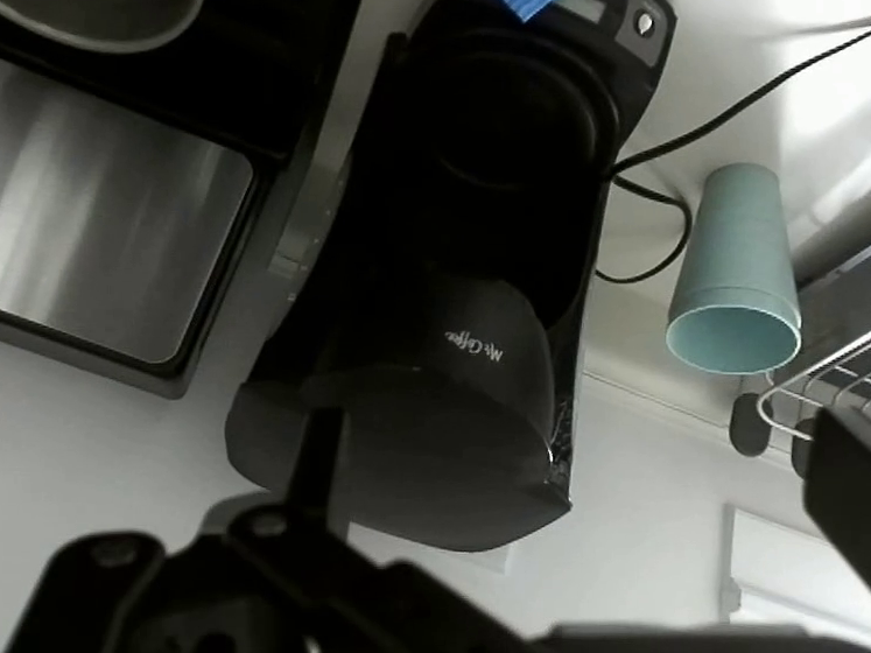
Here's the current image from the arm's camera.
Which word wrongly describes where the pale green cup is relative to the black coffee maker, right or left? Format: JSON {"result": "left"}
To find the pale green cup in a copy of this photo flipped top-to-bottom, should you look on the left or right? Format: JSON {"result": "right"}
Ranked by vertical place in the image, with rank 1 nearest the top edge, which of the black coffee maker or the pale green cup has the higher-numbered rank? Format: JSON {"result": "the black coffee maker"}
